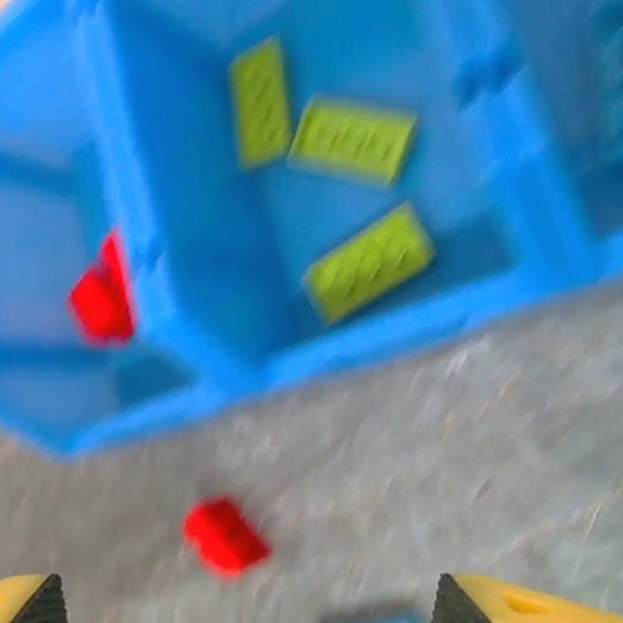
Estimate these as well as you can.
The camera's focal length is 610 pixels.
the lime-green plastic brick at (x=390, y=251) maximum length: 7 centimetres.
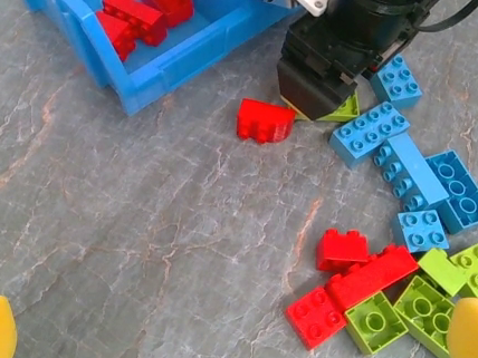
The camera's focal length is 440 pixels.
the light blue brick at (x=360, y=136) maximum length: 7 centimetres.
